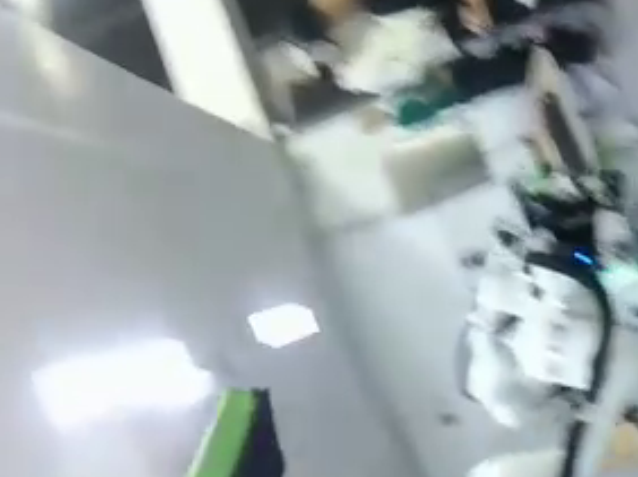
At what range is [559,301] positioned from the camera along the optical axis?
1.014 meters

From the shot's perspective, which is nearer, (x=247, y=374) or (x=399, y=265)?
(x=247, y=374)

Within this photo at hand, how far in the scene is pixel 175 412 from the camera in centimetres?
305.3

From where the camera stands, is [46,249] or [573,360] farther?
[46,249]

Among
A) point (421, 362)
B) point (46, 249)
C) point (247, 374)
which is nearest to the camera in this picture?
point (46, 249)

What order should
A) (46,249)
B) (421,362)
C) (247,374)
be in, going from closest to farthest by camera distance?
(46,249), (247,374), (421,362)

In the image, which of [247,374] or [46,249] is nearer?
[46,249]

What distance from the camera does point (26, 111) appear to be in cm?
294.1

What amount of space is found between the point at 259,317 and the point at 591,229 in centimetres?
340.3

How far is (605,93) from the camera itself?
4.982 m

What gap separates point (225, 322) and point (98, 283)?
105.4 centimetres

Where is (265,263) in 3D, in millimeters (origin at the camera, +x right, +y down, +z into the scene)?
(-320, 149, 4846)

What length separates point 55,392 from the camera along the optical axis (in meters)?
2.408

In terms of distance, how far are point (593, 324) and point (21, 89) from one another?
256.5 cm

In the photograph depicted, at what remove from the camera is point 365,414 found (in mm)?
5422

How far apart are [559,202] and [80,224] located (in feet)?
7.653

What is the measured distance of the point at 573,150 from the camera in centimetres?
222.8

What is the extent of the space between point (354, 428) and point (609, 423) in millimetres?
4122

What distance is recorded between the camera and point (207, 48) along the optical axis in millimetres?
5200

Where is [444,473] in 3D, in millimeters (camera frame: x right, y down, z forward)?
(902, 1775, 5893)

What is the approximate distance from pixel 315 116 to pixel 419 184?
3.059 ft

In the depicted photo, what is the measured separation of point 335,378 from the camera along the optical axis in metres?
5.139

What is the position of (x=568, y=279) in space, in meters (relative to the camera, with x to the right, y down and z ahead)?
(0.322, 0.055, 1.019)
